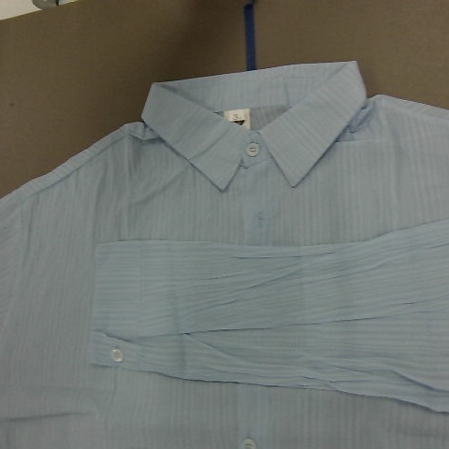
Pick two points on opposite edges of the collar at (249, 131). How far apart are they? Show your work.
Real size ≈ 17.7 cm
Opposite edges: (166, 142), (352, 118)
Size in the image = sqrt((352 - 166)^2 + (142 - 118)^2) = 188 px
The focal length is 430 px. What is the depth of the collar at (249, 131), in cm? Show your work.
Distance = focal length * real size / size in the image = 430 * 17.7 / 188 = 40.5 cm
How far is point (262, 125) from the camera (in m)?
0.410
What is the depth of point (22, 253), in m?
0.442
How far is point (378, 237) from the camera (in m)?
0.365
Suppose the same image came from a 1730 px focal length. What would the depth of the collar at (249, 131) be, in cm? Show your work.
Distance = focal length * real size / size in the image = 1730 * 17.7 / 188 = 162.9 cm
